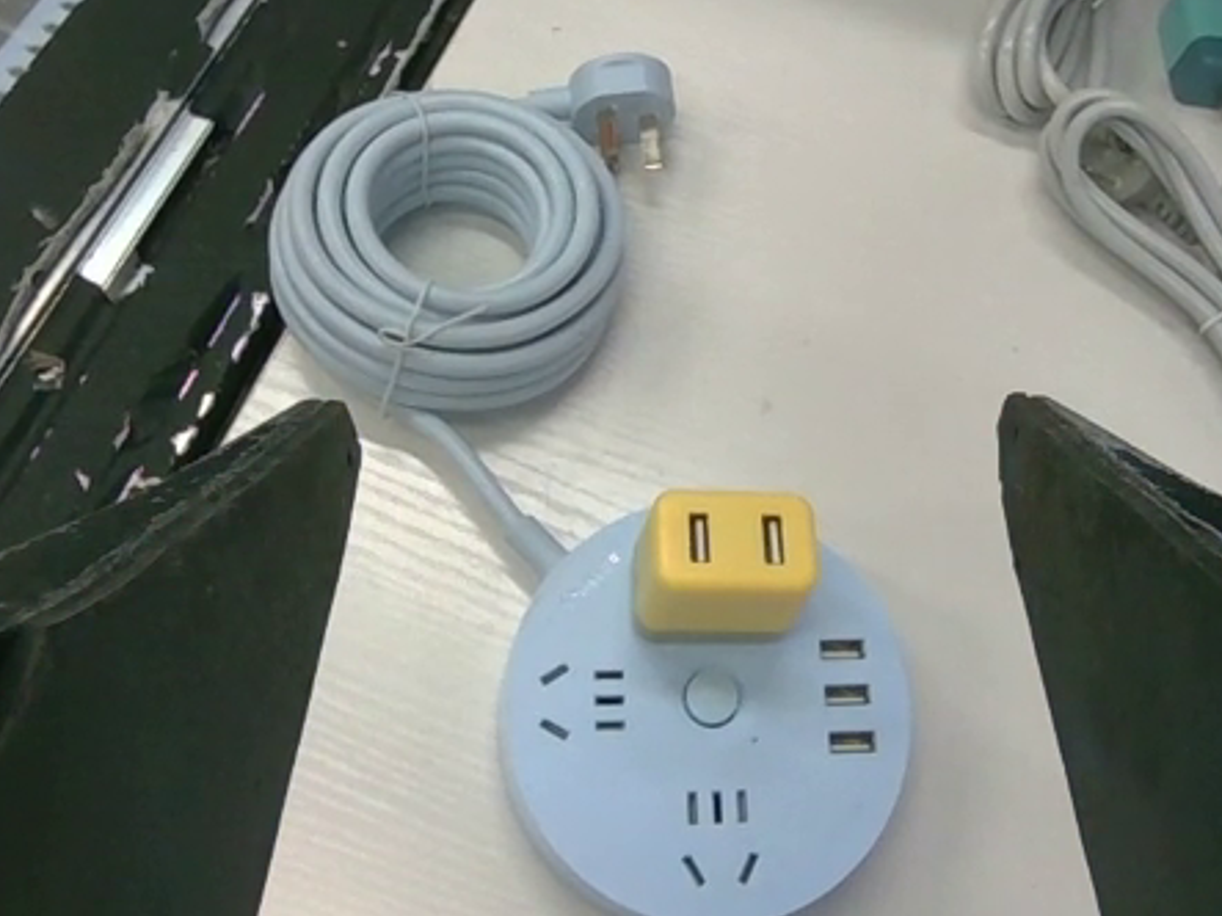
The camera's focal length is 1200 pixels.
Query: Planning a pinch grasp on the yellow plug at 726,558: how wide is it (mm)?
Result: Roughly 43 mm.
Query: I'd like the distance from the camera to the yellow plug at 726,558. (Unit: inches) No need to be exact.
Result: Roughly 11 in.
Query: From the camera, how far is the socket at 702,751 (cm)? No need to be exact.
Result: The depth is 30 cm.
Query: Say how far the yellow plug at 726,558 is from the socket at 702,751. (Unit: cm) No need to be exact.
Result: It's about 6 cm.
